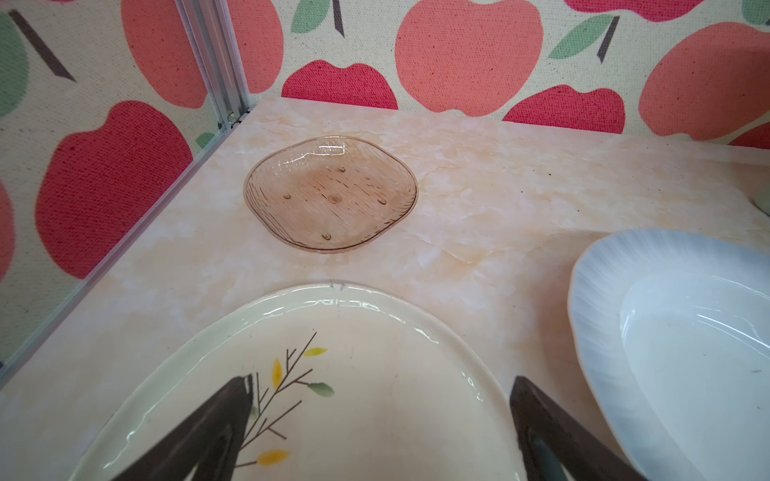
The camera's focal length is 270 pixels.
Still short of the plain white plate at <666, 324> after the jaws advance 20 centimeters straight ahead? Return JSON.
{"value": false}

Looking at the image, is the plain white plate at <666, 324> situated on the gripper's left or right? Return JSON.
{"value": "right"}

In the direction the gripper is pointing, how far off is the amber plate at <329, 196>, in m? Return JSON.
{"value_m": 0.189}

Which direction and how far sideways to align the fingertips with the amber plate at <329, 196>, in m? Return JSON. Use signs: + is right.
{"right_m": -0.050}

